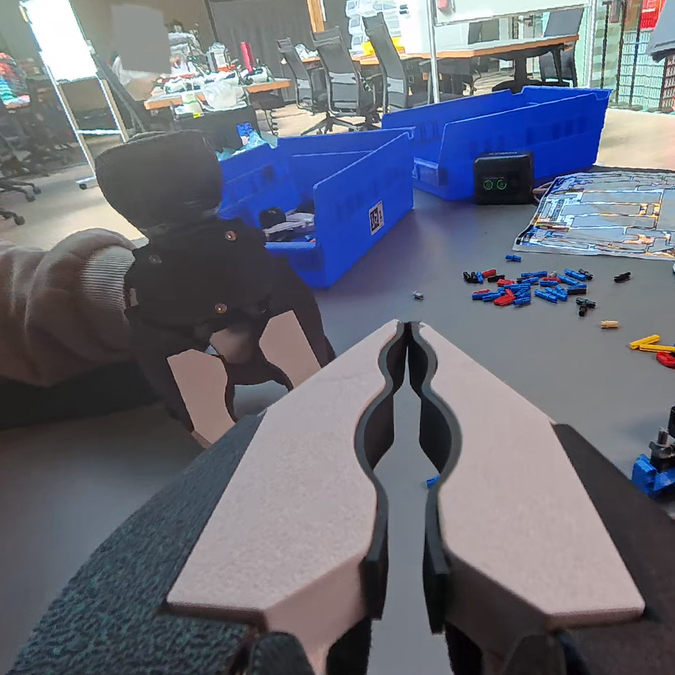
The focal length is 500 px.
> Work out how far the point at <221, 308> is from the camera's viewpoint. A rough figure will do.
0.28 m
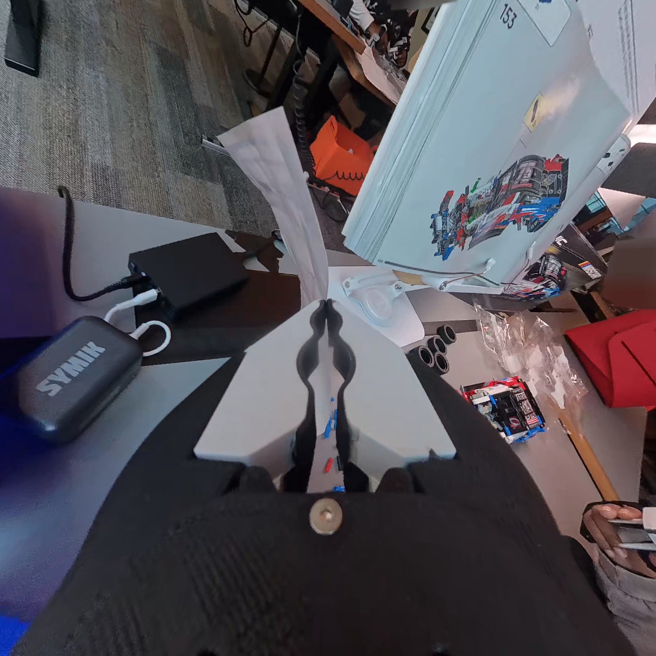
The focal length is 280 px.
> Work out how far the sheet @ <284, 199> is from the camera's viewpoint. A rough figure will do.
0.12 m
